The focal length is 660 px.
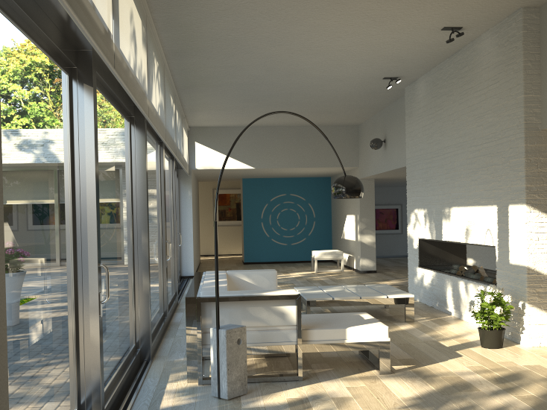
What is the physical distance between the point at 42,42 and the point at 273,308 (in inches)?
102

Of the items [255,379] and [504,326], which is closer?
[255,379]

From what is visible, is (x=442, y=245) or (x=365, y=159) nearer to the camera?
(x=442, y=245)

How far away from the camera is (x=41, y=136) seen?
125 inches

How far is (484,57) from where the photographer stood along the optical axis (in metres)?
6.80

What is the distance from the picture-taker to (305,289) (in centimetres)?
819

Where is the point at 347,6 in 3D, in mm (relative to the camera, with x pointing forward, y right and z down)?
(5834, 649, -1736)

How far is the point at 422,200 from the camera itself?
8.89 meters

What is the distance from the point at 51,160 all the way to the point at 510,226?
445 cm

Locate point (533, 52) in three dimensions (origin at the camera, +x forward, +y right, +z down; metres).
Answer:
(5.95, 2.33, -1.36)

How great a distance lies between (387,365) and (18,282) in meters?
3.12

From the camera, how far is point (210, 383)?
4.82 m

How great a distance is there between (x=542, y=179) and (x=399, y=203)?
1241 centimetres

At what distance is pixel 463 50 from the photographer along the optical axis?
736 cm

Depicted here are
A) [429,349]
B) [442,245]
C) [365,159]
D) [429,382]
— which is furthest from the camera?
[365,159]

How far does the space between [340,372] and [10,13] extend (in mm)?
3558

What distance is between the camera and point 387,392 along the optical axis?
4.51 meters

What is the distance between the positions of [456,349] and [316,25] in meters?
3.30

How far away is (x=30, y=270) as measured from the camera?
2921 mm

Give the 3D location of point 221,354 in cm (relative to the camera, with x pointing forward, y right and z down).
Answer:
(442, -35, 101)

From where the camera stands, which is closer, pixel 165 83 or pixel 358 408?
pixel 358 408

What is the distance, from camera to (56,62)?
11.4 feet

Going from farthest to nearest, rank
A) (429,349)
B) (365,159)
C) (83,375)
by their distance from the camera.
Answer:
(365,159) > (429,349) > (83,375)
